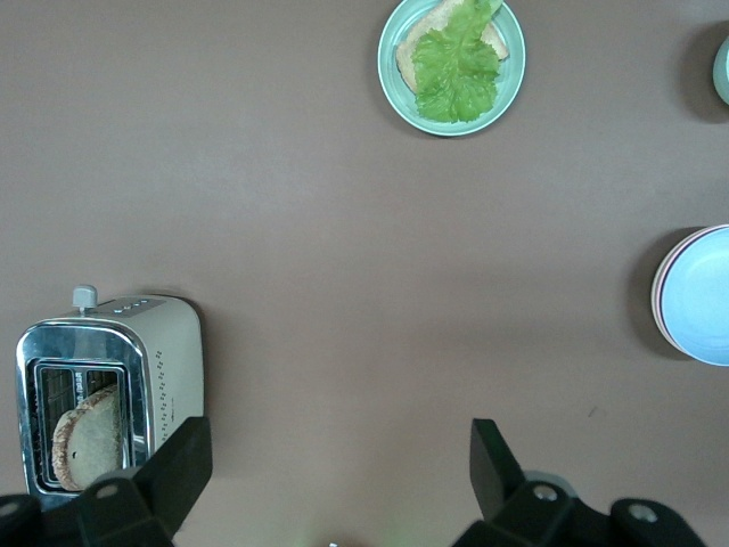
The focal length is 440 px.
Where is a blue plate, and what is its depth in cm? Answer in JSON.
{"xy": [695, 295], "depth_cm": 63.0}
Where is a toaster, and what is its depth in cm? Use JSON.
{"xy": [138, 342], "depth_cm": 49.6}
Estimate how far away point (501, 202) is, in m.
0.633
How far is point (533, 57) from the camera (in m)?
0.605
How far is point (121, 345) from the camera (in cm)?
49.1
